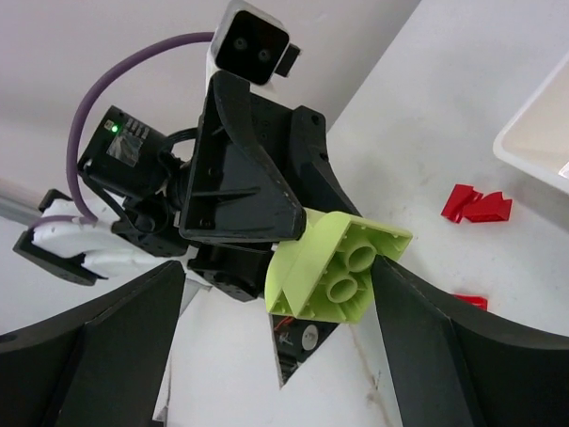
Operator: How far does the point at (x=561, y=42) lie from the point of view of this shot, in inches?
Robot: Roughly 12.2 in
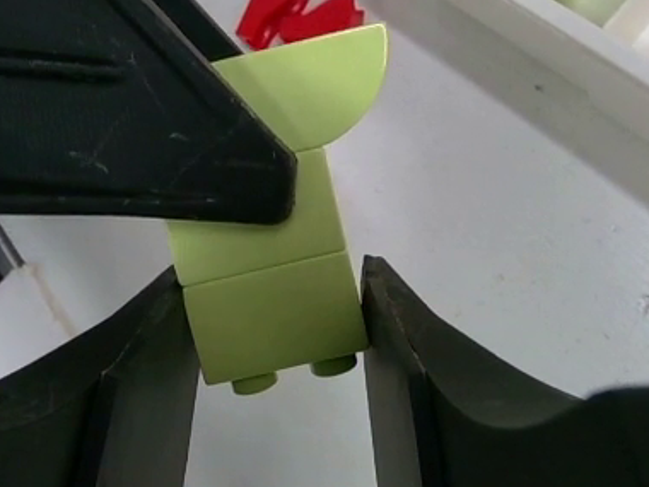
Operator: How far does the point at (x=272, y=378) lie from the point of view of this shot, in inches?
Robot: Roughly 5.0 in
